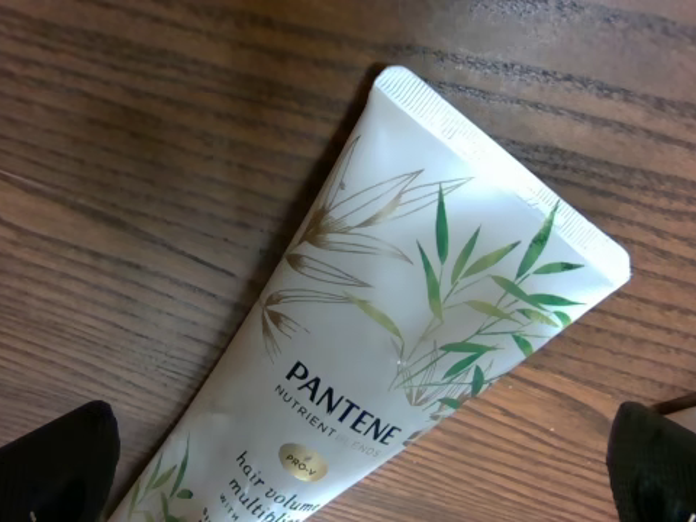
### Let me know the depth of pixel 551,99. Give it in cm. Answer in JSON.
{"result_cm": 11}

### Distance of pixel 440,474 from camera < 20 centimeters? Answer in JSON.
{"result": true}

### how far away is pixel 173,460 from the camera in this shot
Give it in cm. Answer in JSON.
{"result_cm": 14}

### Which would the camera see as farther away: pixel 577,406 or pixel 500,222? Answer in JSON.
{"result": "pixel 577,406"}

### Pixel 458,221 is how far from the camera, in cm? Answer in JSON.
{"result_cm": 11}

